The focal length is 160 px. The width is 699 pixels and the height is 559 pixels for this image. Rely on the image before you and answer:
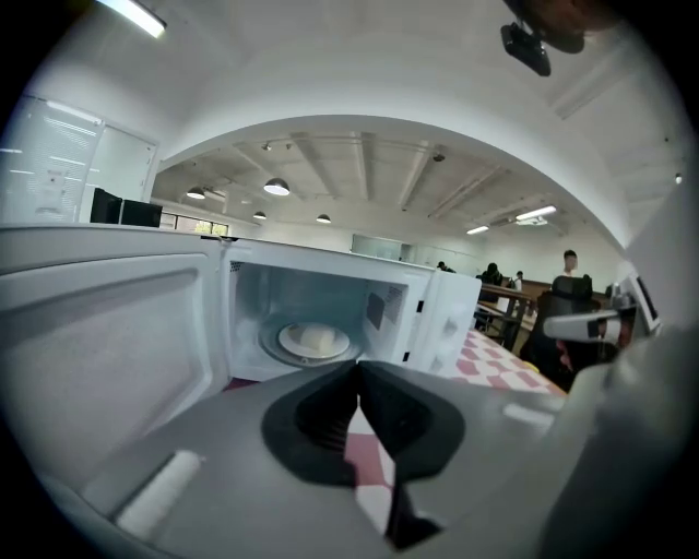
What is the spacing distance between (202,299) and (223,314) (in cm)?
5.1

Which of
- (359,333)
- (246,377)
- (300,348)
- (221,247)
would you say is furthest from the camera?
(359,333)

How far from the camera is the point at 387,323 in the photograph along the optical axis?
33.1cm

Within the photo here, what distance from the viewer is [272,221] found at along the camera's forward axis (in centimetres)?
513.5

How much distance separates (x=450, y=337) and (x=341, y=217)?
5.46 metres

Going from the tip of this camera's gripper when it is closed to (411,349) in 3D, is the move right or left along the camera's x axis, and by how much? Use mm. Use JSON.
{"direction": "right", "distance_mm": 105}

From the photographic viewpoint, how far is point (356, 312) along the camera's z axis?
54.0 cm

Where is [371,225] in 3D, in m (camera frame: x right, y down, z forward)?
(0.644, -1.771, 5.239)

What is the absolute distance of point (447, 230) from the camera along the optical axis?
16.513 ft

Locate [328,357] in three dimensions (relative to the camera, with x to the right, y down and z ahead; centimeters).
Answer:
(-4.8, 15.6, 30.8)

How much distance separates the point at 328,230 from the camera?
5.25 m

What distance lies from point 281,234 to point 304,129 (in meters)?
4.41

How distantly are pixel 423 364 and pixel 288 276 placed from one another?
0.43m

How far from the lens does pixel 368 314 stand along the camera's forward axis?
0.45 metres

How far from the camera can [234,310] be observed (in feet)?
0.80

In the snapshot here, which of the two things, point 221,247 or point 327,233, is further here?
point 327,233

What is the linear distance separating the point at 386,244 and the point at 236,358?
5.32m

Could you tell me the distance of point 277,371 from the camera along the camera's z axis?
256mm

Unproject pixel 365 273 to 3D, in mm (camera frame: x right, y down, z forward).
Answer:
(21, -9, 262)

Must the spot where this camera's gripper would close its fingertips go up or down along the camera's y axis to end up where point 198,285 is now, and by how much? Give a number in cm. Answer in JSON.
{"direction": "up", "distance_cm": 4.6}

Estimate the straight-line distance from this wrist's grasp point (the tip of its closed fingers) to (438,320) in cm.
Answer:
21.8

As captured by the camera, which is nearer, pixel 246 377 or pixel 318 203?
pixel 246 377

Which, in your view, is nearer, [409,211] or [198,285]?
[198,285]

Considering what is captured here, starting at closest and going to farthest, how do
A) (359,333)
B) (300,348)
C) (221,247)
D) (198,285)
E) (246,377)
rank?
1. (198,285)
2. (221,247)
3. (246,377)
4. (300,348)
5. (359,333)

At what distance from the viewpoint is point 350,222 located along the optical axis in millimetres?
5258

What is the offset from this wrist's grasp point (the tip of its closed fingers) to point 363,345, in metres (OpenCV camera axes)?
(0.018, 0.105, 0.267)

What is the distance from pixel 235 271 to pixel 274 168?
4.87m
